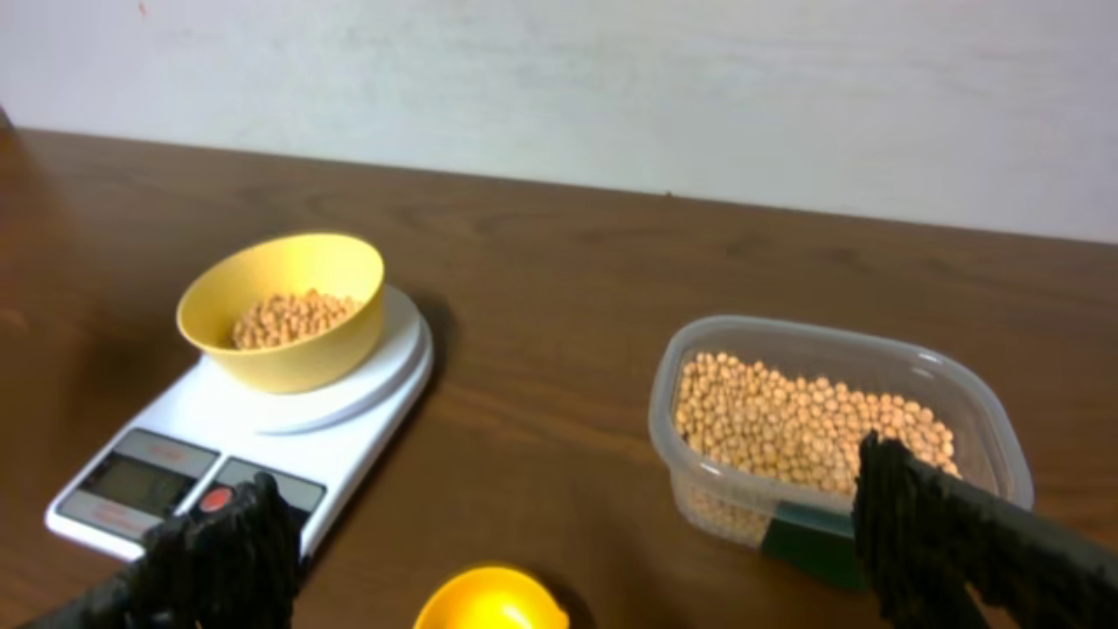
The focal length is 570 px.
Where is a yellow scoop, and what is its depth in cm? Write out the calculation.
Pixel: (491, 600)
Edges: (430, 597), (552, 597)
Size in the image = 552 - 430 = 122 px
True size ≈ 5.2 cm
Depth = focal length × true size / size in the image = 570 × 5.2 / 122 = 24.3 cm
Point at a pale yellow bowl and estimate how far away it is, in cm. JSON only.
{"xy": [332, 262], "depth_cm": 38.2}
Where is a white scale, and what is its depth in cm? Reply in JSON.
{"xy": [219, 430], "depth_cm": 33.0}
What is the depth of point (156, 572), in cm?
6.4
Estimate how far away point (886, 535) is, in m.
0.083
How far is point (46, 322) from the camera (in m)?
0.455
